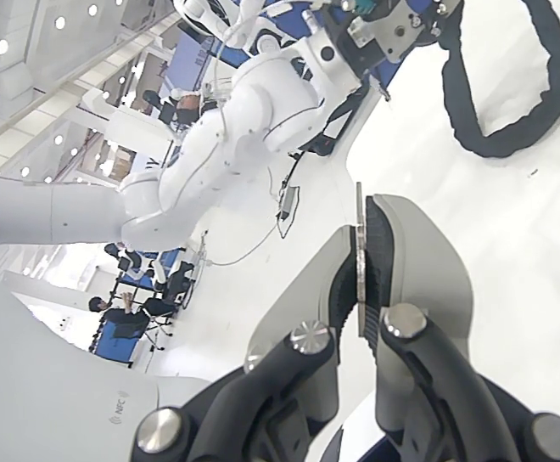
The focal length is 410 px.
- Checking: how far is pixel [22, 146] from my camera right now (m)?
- Estimated at 5.311 m.
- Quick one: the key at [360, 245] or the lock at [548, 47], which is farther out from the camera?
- The lock, it's more distant.
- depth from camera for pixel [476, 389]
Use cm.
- I'd estimate 6.8 cm.
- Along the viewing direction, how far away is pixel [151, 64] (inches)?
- That's 235.1 in.
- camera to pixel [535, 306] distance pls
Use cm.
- I'd say 32.2 cm.
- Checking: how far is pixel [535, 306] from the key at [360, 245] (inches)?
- About 11.6 in.
